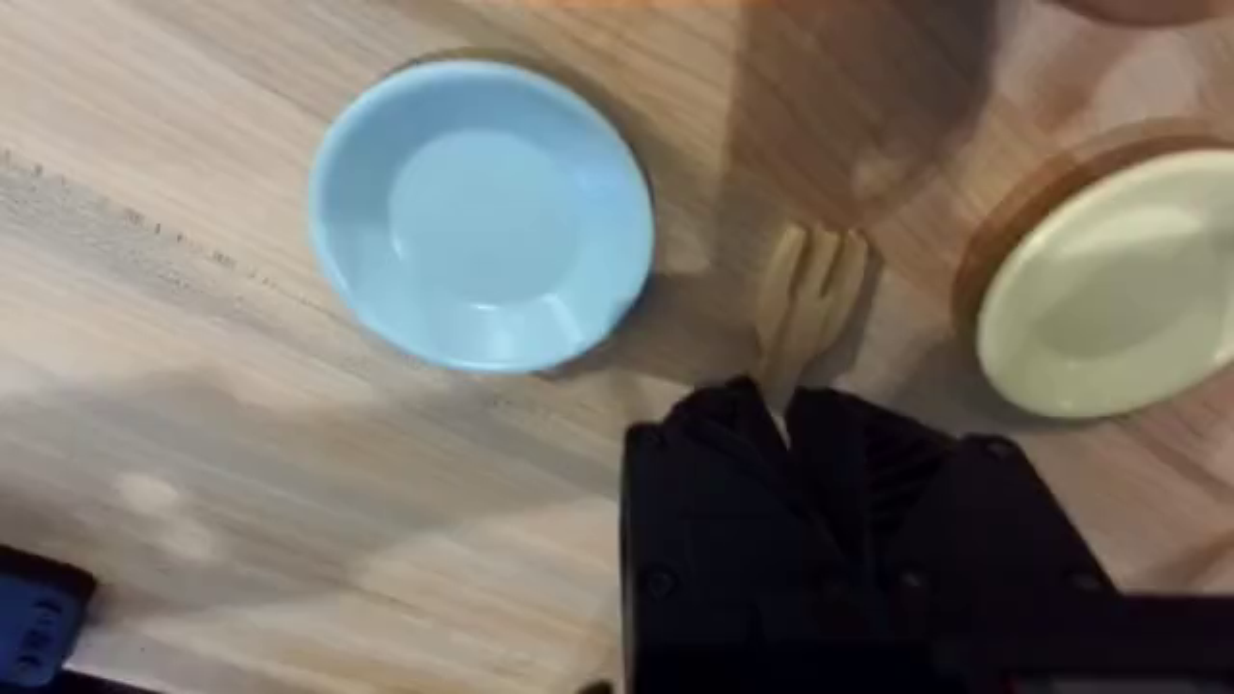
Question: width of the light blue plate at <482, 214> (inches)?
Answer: 3.1 inches.

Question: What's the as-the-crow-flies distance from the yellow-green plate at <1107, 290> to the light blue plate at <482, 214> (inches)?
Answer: 6.5 inches.

